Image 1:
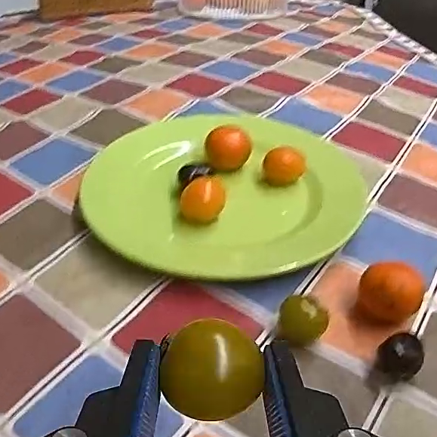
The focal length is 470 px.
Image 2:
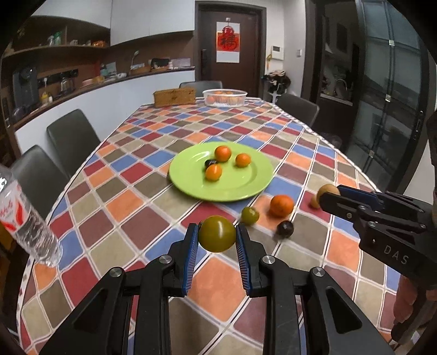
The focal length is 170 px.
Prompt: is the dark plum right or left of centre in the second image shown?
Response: right

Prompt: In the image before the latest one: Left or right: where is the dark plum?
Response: right

